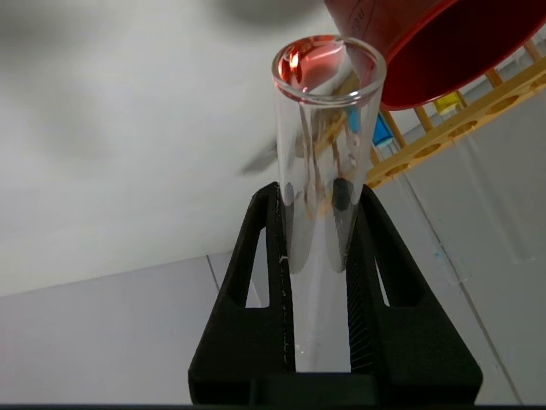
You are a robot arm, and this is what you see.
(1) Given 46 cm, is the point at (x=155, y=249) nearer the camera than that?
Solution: Nope.
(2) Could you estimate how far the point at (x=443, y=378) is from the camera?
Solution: 7.3 cm.
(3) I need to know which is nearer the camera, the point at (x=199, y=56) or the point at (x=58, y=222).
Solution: The point at (x=199, y=56).
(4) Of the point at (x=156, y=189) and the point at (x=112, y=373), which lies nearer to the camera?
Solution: The point at (x=156, y=189).
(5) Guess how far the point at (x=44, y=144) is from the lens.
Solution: 25.2 cm.
